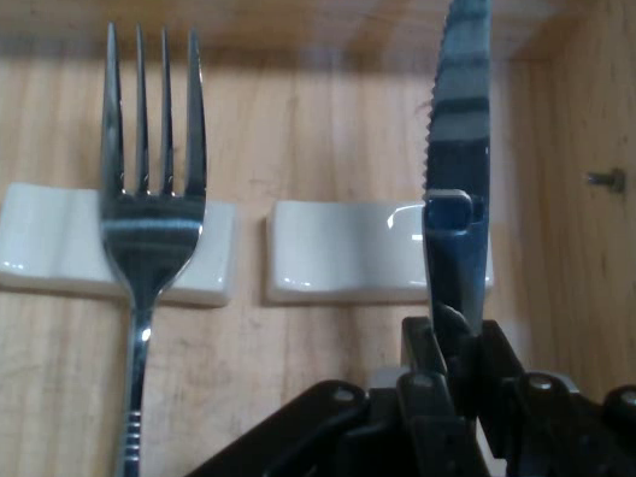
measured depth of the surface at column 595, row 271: 23.6 cm
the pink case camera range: Not in view
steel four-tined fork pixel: column 148, row 231
